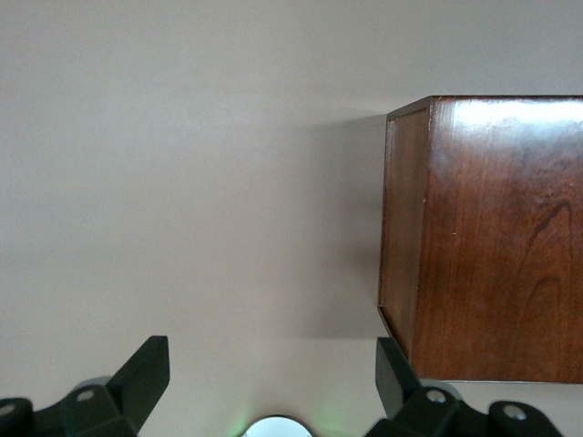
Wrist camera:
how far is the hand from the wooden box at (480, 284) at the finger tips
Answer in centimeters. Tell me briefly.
Estimated at 34.0 centimetres.
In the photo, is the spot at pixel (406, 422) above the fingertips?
No.
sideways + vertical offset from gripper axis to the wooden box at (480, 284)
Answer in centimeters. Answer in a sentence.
Go 23.0 centimetres to the right and 3.3 centimetres down.
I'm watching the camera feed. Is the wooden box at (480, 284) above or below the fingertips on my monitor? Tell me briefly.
The wooden box at (480, 284) appears above the fingertips in the shot.
